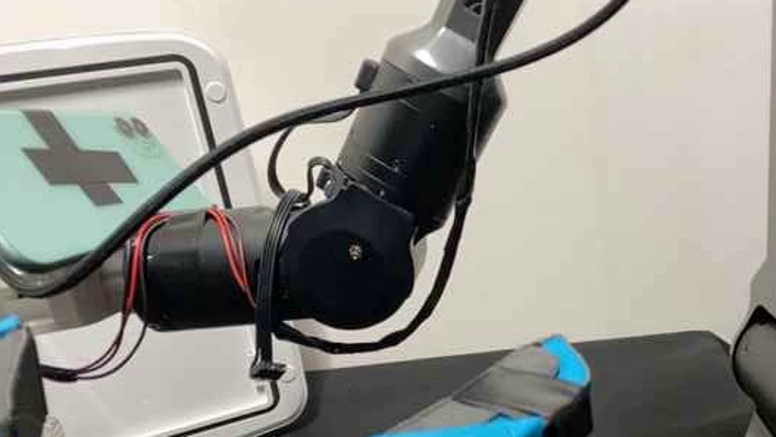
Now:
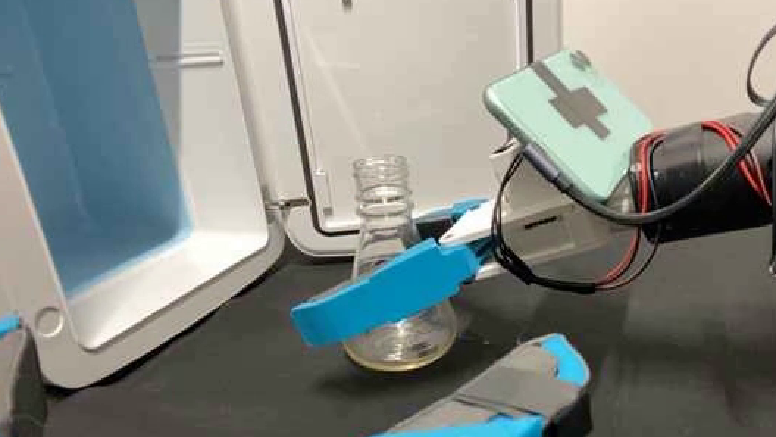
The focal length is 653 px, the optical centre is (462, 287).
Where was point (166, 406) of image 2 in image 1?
out of view
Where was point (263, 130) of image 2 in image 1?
out of view
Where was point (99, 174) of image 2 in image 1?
out of view
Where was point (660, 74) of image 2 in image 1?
hidden
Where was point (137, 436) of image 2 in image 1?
out of view
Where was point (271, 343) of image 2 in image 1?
out of view
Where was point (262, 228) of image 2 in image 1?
out of view
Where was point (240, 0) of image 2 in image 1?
out of view
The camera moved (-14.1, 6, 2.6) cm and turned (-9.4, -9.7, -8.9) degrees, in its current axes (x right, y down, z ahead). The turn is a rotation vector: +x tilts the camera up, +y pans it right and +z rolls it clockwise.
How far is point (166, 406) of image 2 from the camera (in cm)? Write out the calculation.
Match in image 1: out of view, so can't triangulate
Depth ≈ 41.5 cm
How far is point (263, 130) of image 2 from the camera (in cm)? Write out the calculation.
Match in image 1: out of view, so can't triangulate
Depth ≈ 57.5 cm
